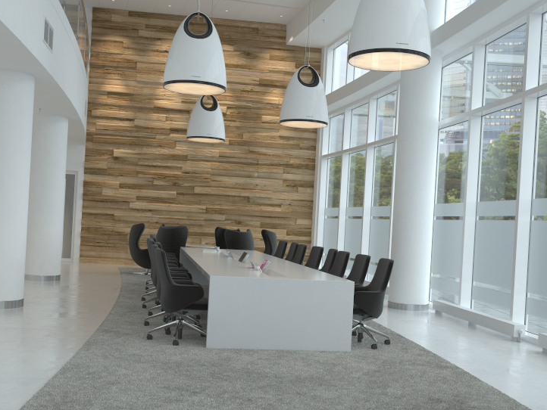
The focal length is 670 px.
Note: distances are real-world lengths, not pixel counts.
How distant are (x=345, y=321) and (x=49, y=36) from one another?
5.24 metres

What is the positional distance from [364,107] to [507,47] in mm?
6201

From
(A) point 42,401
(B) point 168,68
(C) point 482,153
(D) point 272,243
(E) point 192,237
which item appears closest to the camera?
(A) point 42,401

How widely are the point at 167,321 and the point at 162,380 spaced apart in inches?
94.2

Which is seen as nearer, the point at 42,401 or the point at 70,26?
the point at 42,401

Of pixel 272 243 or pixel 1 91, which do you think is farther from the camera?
pixel 272 243

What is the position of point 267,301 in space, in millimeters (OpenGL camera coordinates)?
(-66, -980, -6784)

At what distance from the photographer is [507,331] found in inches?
333

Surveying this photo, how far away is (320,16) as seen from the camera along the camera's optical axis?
15.7 meters

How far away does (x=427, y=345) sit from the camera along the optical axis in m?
7.68

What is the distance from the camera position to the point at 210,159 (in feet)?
59.1

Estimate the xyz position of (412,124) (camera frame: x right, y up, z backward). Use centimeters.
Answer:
(227, 132, -1110)

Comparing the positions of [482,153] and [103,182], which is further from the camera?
[103,182]

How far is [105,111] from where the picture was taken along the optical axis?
17.6m

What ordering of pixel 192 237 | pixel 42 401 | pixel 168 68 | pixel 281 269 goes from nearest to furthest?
pixel 42 401 < pixel 281 269 < pixel 168 68 < pixel 192 237

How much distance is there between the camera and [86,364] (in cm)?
560

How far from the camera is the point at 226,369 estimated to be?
577cm

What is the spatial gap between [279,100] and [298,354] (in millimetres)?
12429

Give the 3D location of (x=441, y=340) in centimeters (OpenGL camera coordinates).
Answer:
(203, -164, -812)

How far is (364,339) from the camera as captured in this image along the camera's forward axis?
777 centimetres

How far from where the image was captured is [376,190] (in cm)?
1481

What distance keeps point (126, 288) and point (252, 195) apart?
273 inches

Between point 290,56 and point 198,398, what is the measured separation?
14.7 m
